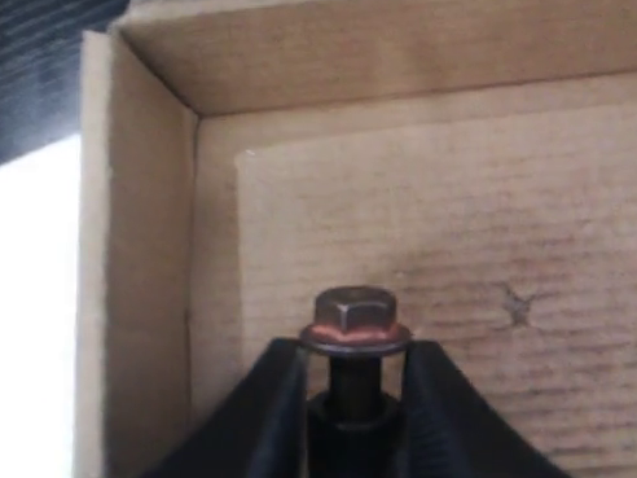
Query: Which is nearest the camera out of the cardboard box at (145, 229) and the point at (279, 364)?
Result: The point at (279, 364)
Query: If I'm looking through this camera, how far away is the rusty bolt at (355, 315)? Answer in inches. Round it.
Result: 4 in
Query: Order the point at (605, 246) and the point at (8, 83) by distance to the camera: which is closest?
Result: The point at (605, 246)
